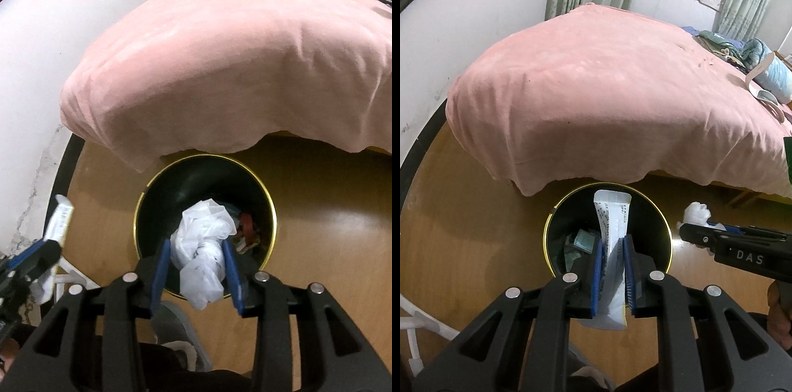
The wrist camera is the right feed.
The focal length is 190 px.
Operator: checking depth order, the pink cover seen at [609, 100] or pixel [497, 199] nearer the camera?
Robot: the pink cover seen at [609, 100]
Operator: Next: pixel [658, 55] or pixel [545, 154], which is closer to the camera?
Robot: pixel [545, 154]
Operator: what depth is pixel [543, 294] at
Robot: about 0.067 m
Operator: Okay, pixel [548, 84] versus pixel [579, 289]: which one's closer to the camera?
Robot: pixel [579, 289]
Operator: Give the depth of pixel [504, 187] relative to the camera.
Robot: about 0.613 m
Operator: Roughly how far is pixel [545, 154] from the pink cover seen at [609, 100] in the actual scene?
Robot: about 0.147 m
